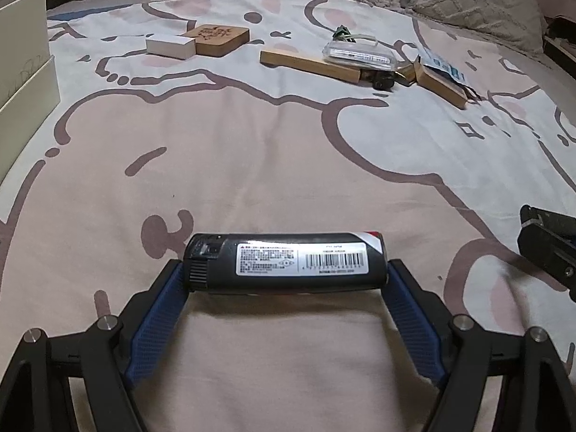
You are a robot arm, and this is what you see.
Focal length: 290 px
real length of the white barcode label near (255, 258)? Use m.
0.049
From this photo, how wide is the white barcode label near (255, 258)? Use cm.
1.2
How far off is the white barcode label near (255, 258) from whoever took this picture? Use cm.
10.5
